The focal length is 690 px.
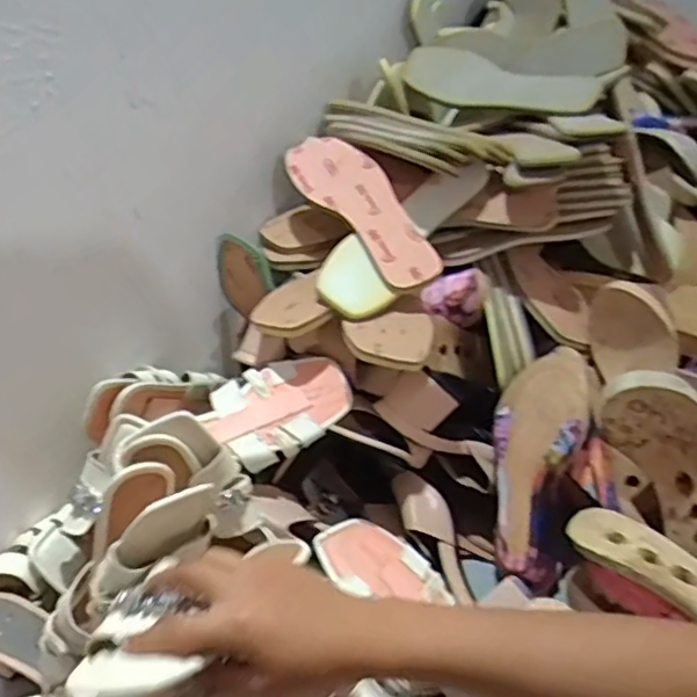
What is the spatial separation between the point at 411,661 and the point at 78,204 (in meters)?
0.45

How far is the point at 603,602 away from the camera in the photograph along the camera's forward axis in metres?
0.63

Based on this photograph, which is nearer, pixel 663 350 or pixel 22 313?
pixel 22 313

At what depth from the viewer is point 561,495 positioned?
66.6 centimetres

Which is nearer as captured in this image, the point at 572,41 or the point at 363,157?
the point at 363,157

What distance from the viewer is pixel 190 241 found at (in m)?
0.73

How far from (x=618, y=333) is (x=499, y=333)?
0.12 metres

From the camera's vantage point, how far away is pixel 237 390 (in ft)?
2.12

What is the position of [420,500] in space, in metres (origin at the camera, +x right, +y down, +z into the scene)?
(0.069, 0.149, 0.671)

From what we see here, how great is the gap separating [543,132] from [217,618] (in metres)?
0.65

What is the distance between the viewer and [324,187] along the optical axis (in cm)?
74.2

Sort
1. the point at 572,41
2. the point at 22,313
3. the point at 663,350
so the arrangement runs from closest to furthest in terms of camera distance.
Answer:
1. the point at 22,313
2. the point at 663,350
3. the point at 572,41

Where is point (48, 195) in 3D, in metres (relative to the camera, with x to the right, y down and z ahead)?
(-0.246, -0.125, 0.549)

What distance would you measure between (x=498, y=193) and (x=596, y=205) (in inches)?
5.49

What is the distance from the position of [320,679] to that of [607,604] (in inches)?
14.19

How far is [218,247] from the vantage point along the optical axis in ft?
2.48

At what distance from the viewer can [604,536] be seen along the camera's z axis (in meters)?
0.62

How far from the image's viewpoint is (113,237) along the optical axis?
2.067ft

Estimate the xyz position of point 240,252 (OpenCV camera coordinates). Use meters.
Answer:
(-0.118, -0.104, 0.741)

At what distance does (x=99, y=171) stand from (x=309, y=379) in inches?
10.71

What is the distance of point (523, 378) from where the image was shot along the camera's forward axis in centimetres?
66.4

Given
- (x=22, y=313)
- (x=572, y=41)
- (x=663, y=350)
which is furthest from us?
(x=572, y=41)

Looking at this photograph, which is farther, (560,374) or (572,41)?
(572,41)
